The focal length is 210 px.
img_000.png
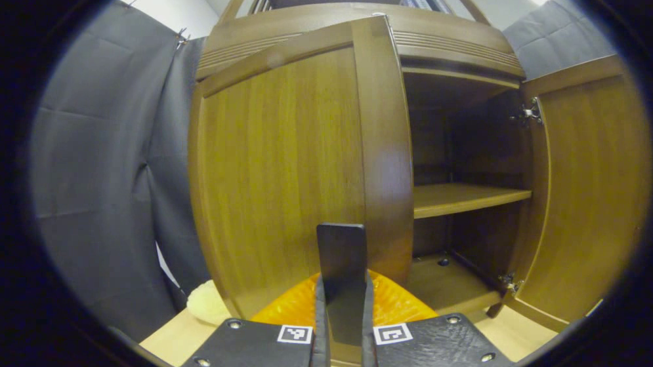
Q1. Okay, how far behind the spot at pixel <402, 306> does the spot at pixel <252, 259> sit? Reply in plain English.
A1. Just about 4.4 in.

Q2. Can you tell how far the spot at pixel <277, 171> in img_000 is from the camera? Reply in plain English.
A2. Close to 6.8 in.

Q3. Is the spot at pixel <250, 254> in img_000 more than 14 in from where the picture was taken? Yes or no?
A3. No.

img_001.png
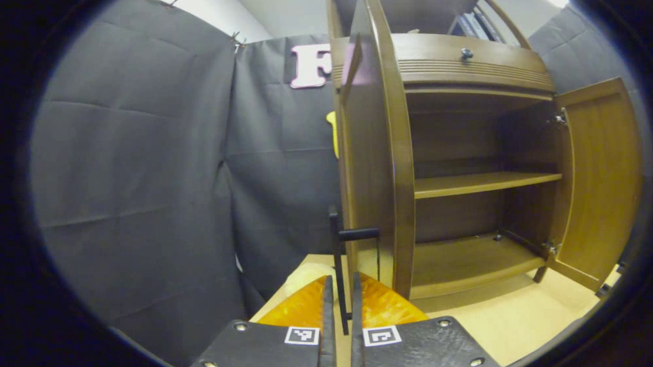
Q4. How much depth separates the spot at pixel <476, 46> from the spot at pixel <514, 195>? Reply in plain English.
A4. Around 9.0 in deeper.

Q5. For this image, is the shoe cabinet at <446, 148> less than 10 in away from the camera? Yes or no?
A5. No.

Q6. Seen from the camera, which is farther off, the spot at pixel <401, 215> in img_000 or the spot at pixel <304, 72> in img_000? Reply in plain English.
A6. The spot at pixel <304, 72> in img_000 lies farther out.

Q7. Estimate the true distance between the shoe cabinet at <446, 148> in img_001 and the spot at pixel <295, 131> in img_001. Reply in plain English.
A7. It's about 27.6 in.

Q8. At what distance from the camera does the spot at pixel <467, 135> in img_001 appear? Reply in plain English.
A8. Somewhere near 24.2 in.

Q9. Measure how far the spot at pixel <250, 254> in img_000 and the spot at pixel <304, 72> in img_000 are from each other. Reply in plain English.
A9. Roughly 8.0 in.

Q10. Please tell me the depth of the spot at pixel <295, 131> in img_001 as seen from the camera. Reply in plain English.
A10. Depth: 39.9 in.

